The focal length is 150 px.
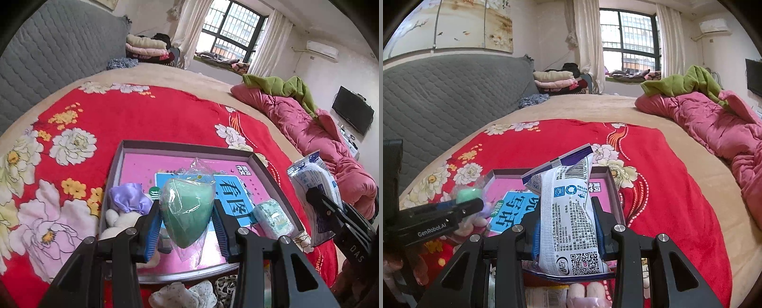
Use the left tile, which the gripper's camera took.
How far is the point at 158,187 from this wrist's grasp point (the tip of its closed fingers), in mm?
103

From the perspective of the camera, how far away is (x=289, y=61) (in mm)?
1979

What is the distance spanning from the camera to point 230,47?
250.2 cm

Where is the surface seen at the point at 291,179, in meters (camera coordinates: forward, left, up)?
(0.131, -0.115, -0.015)

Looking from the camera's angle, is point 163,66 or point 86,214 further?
point 163,66

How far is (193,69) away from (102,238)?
2844 mm

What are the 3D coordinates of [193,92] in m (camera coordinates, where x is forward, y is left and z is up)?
(0.704, -0.030, 0.391)

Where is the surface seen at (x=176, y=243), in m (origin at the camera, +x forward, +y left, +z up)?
(0.099, 0.009, -0.058)

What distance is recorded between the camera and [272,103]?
81.2cm

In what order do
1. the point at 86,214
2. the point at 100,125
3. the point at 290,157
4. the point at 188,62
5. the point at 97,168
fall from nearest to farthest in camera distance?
the point at 86,214
the point at 97,168
the point at 100,125
the point at 290,157
the point at 188,62

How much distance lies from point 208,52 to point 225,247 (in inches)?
125.70

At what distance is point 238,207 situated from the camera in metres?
0.23

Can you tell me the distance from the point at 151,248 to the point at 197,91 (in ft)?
2.72

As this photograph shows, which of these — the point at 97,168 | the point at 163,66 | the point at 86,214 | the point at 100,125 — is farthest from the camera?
the point at 163,66

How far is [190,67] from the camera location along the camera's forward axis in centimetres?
222.8

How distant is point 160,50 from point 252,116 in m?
1.38

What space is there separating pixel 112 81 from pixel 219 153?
64.0cm

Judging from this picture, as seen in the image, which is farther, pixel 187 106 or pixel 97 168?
pixel 187 106

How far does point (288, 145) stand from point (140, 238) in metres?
0.77

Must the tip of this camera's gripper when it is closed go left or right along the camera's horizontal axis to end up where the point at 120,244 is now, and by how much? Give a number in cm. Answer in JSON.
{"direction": "left", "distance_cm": 3.4}

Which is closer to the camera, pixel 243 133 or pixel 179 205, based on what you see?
pixel 179 205

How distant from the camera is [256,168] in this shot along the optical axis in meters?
0.32

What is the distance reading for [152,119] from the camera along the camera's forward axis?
0.36 m

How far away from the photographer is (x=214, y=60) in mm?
2195

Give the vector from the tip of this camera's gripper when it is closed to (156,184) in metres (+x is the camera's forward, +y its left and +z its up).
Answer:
(0.096, 0.049, 0.006)

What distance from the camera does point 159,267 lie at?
0.13 metres

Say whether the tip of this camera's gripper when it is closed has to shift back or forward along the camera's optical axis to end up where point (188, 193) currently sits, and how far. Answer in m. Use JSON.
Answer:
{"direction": "back", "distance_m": 0.035}
